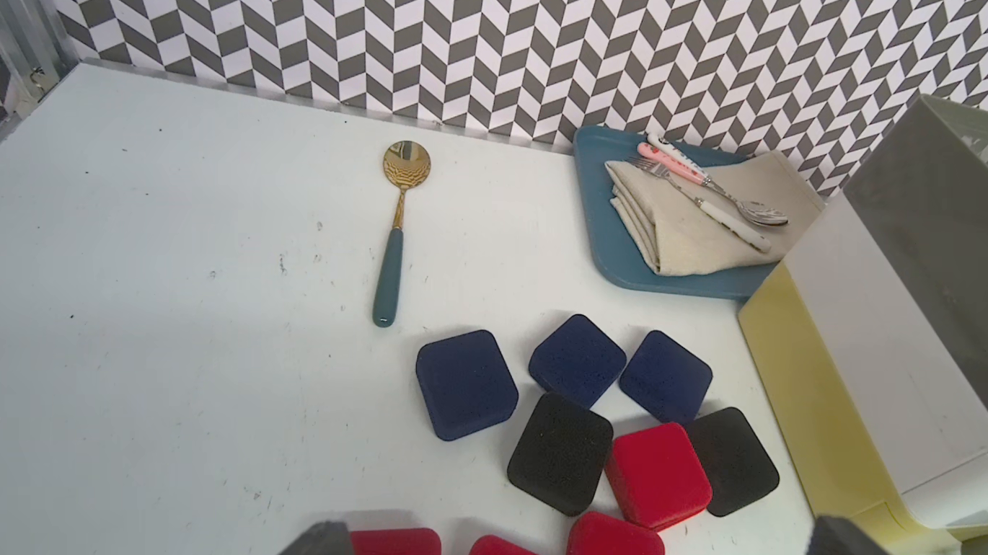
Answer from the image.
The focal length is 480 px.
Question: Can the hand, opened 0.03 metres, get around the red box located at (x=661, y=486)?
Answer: Nope.

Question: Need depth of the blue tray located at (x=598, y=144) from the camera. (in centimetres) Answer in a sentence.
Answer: The distance between the lens and the blue tray located at (x=598, y=144) is 53.7 centimetres.

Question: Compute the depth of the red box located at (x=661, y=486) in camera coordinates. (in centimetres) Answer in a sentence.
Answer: From the lens, the red box located at (x=661, y=486) is about 31.3 centimetres away.

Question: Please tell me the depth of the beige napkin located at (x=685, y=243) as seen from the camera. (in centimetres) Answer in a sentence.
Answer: Relative to the camera, the beige napkin located at (x=685, y=243) sits at a depth of 45.0 centimetres.

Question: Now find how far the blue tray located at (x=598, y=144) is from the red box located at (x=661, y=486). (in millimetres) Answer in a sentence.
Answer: From the red box located at (x=661, y=486) to the blue tray located at (x=598, y=144) it is 341 millimetres.

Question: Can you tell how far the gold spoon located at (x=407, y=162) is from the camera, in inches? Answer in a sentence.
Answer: In this image, the depth of the gold spoon located at (x=407, y=162) is roughly 18.0 inches.

